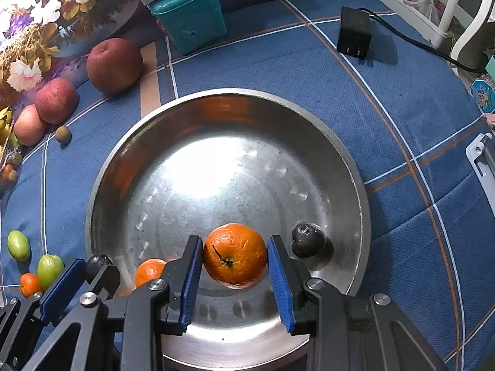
width of the small orange at (234, 255) more than 1.9cm?
Yes.
Seen from the camera, does the steel bowl at (215, 158) appear closer or farther than the small orange at (234, 255)?
Farther.
The steel bowl at (215, 158) is the goal: which vertical direction on screen gets the small orange at (234, 255) there?
Up.
